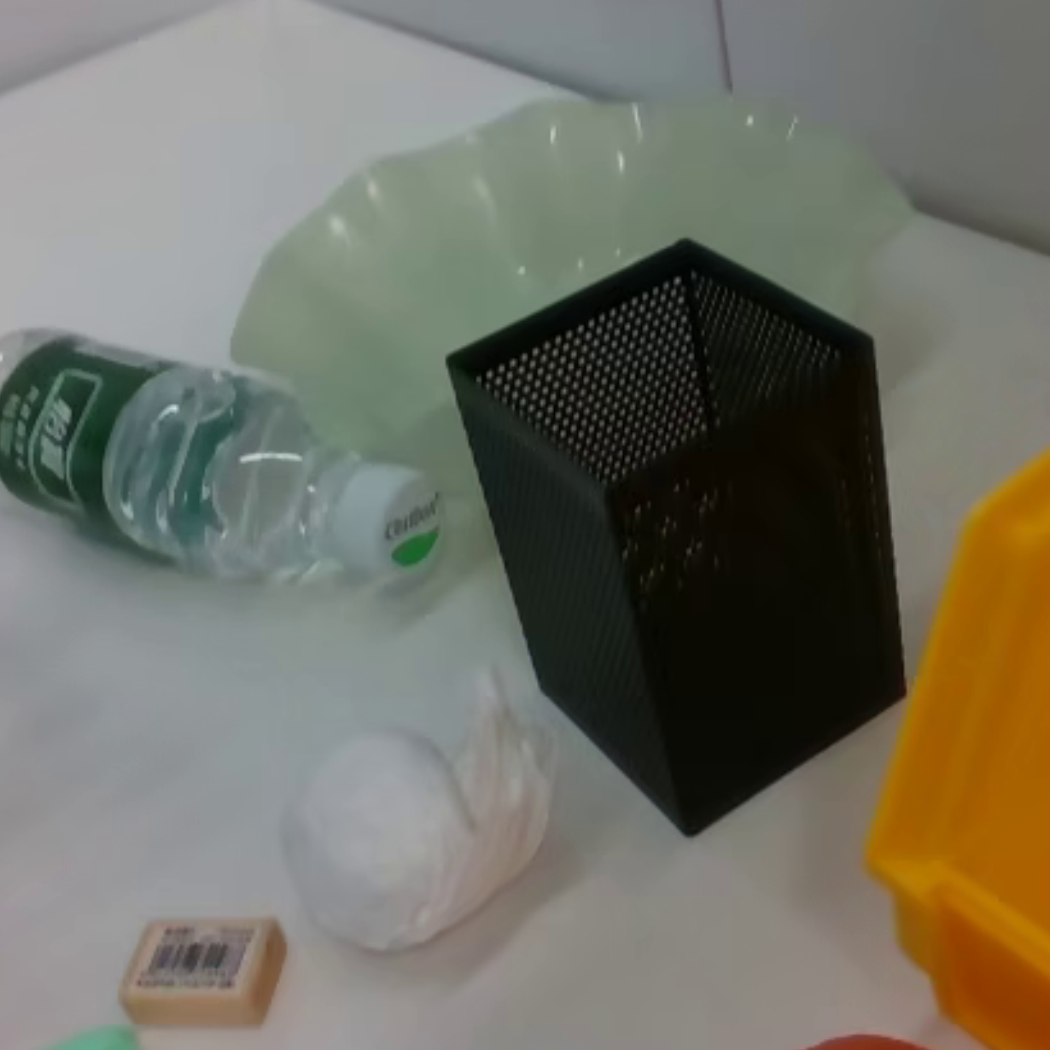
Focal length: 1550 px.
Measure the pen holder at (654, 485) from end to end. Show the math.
Actual size ≈ 13.0 cm
Opposite edges: (634, 267), (780, 774)
Size in the image = √((780 - 634)² + (774 - 267)²) = 528 px
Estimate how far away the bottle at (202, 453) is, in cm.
47.2
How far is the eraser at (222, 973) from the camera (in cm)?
34.9
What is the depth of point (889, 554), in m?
0.37
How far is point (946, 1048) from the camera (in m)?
0.32
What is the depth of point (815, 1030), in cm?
33.0
